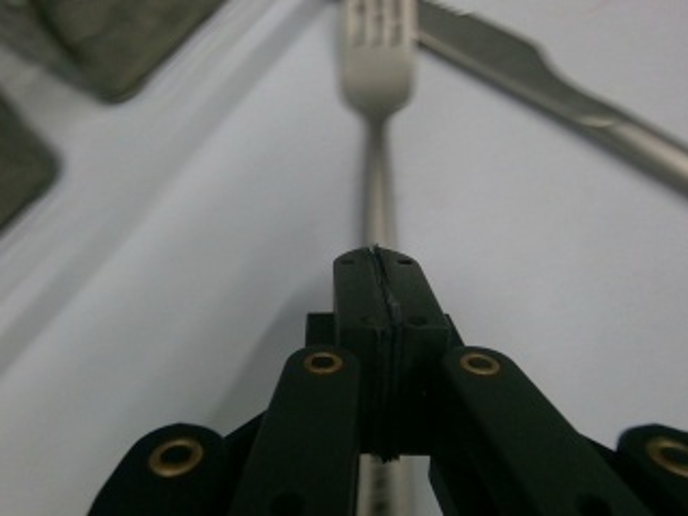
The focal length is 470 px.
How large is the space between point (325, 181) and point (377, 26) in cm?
6.3

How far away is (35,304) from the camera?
4.90 inches

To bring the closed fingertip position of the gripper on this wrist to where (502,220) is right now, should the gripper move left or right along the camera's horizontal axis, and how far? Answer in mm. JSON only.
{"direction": "right", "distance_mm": 38}

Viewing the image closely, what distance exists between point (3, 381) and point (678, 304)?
174mm

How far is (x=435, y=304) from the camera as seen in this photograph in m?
0.083

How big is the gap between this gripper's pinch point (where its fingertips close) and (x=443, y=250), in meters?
0.027

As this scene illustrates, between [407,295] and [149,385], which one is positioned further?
[149,385]

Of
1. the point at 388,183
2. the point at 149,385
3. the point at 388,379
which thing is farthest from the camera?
the point at 388,183

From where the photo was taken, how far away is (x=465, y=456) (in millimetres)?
64

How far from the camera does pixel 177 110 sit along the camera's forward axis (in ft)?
0.489

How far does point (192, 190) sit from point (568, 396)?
0.115 meters

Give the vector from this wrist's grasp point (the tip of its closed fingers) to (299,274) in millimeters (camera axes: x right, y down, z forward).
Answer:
(-18, -3, 13)

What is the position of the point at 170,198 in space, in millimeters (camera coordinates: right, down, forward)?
(-51, -18, 137)

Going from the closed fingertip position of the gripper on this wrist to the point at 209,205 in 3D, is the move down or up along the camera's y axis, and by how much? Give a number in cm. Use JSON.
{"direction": "up", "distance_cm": 2.3}

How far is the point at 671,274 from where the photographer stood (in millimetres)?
124

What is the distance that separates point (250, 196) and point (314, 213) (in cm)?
2.0

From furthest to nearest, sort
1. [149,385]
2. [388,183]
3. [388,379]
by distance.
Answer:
[388,183] → [149,385] → [388,379]

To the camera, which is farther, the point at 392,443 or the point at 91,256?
the point at 91,256

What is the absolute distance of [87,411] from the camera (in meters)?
0.113

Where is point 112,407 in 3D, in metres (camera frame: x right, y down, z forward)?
(-0.057, 0.037, 0.114)

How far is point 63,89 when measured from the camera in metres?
0.153

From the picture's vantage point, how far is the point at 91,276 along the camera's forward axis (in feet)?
0.419

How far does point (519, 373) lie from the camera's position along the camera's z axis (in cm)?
6.9

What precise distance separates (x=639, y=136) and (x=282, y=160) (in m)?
0.106

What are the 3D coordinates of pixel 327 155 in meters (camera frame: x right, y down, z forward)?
(-0.005, -0.031, 0.141)

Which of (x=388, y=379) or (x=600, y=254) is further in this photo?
(x=600, y=254)

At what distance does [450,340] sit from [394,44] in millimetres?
116
